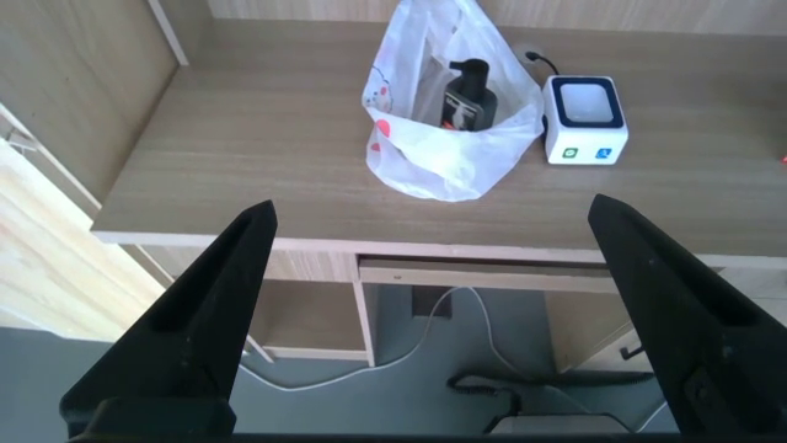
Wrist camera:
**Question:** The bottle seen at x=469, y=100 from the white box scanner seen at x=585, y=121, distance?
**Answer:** 16.5 centimetres

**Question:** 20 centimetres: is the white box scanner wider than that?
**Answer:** no

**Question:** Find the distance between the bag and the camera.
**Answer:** 46.5 centimetres

